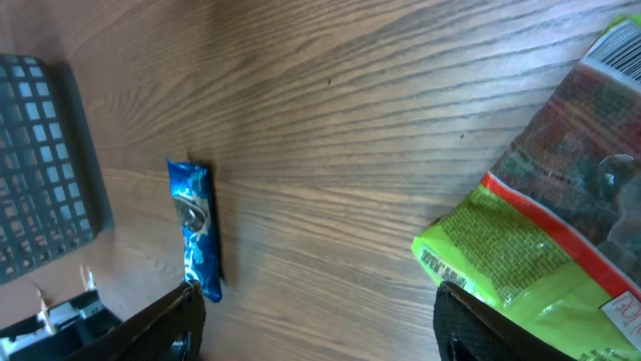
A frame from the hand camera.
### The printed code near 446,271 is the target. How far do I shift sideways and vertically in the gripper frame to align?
79 mm to the right; 64 mm down

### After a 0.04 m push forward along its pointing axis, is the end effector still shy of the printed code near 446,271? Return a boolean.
True

